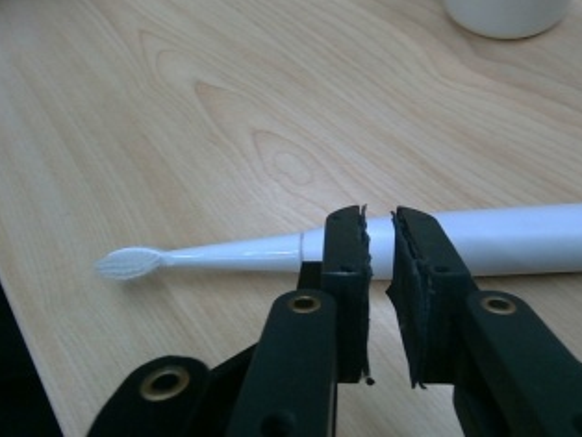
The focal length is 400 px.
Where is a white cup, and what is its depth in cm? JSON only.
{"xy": [499, 15], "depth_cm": 21.0}
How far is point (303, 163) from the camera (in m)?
0.193
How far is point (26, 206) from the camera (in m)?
0.196
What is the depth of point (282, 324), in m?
0.065
